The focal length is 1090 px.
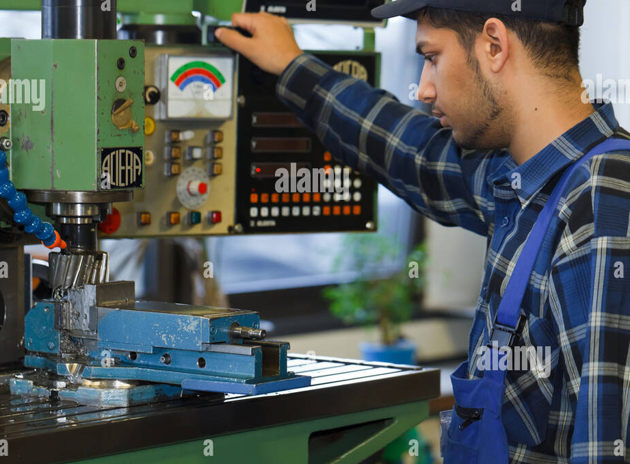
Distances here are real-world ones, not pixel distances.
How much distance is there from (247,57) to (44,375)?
72 centimetres

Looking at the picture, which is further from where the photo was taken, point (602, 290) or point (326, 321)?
point (326, 321)

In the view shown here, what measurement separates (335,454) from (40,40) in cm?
86

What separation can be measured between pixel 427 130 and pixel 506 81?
42cm

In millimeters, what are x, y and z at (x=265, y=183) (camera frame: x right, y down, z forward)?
(-94, -93, 2077)

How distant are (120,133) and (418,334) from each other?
3.58 metres

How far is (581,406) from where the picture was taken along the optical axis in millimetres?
1375

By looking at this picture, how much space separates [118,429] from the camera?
1424mm

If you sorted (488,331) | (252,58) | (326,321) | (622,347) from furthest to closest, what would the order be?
(326,321) → (252,58) → (488,331) → (622,347)

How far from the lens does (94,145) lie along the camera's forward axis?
149cm

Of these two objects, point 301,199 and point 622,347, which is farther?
point 301,199

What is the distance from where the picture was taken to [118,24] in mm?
2018

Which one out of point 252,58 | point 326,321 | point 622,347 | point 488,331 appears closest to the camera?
point 622,347

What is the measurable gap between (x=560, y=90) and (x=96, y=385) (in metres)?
0.81

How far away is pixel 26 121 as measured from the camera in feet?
5.00

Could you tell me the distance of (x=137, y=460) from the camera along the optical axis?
4.79 ft

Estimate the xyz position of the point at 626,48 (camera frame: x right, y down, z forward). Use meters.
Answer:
(1.15, -0.68, 4.02)

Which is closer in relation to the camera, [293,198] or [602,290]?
[602,290]

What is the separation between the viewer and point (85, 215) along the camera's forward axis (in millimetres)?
1548

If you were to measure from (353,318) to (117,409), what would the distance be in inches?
119

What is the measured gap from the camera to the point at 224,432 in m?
1.56

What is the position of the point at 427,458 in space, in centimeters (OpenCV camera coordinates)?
(41, 83, 403)

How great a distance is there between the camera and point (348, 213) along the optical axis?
2191 millimetres
